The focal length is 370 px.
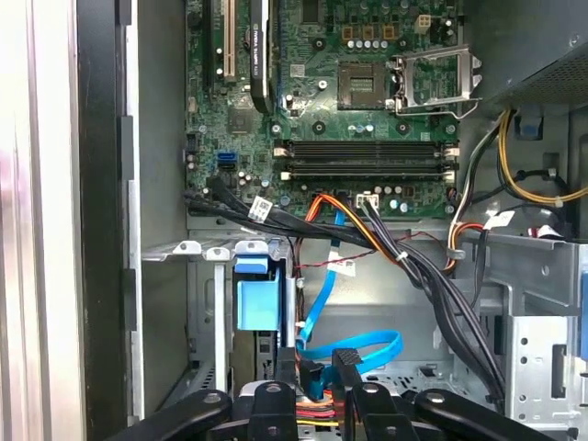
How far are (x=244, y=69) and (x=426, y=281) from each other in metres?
0.238

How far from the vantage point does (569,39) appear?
201mm

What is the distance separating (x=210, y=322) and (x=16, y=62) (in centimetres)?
31.5

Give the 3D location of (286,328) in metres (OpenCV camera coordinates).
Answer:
(-0.003, 0.058, 0.204)

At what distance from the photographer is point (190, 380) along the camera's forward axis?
32.1 cm

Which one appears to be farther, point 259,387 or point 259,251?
point 259,251

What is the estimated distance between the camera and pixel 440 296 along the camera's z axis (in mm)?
248

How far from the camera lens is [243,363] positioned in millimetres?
199

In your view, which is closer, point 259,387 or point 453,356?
point 259,387

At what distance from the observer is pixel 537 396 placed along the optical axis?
0.187 meters

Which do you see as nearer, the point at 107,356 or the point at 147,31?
the point at 107,356

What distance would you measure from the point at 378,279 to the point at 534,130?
0.653 ft

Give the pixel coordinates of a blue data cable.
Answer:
(354, 344)

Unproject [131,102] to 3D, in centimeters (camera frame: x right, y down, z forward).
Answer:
(-7.9, -6.1, 17.9)

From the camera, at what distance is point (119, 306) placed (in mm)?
178

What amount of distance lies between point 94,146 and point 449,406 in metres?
0.181

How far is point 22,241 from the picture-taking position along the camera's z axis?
14.02 inches

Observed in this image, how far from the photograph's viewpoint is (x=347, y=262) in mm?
291
